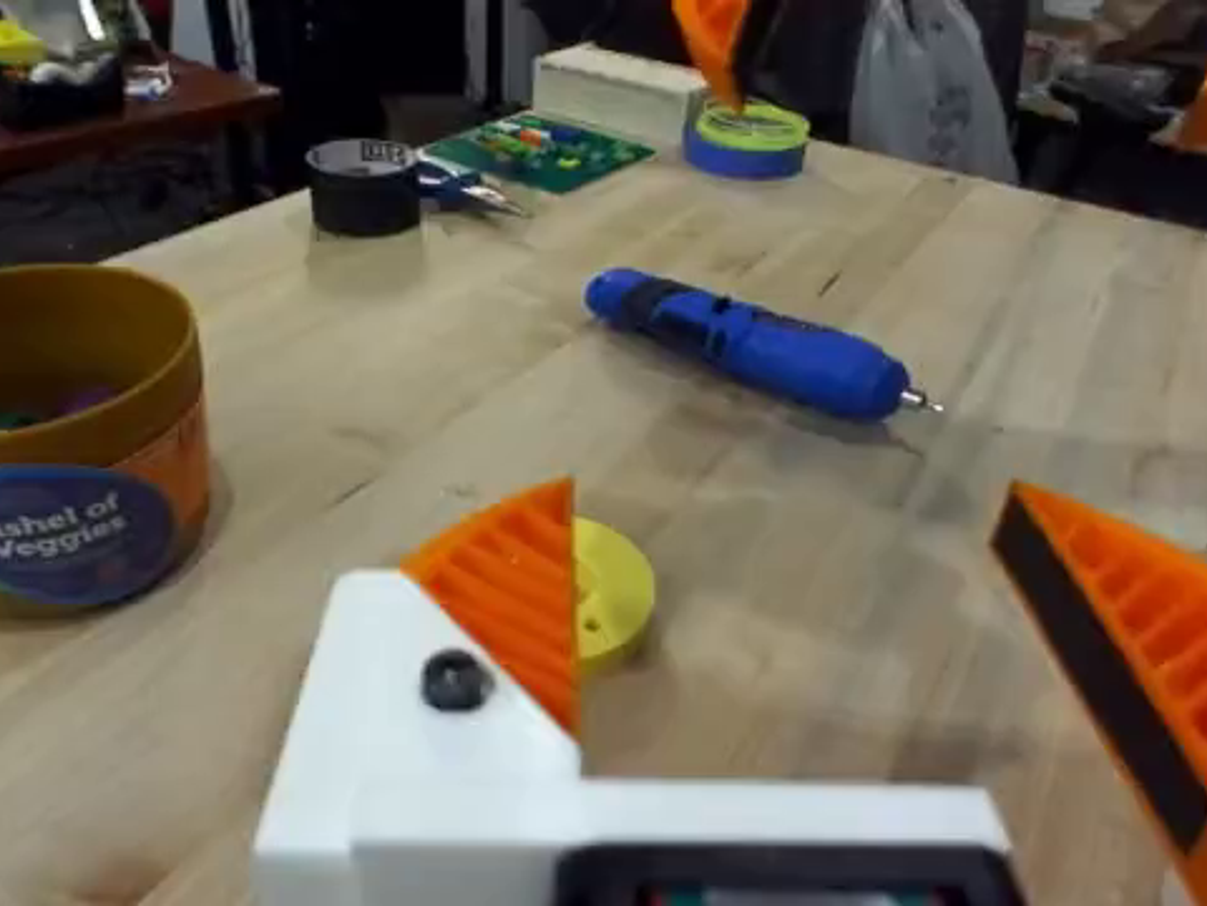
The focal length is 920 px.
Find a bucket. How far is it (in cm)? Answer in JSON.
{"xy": [41, 514], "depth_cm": 33.5}
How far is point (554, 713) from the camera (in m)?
0.139
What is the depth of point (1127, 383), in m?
0.582
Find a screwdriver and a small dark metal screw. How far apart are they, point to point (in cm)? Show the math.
Screwdriver: at (790, 356), depth ≈ 52.1 cm
Small dark metal screw: at (456, 688), depth ≈ 13.2 cm
Offset in the image plane ≈ 16.8 cm
Depth offset = 52.1 − 13.2 = 38.9 cm
Total distance = √(offset in the image plane² + depth offset²) = √(16.8² + 38.9²) = 42.4 cm
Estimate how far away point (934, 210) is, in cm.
81.8
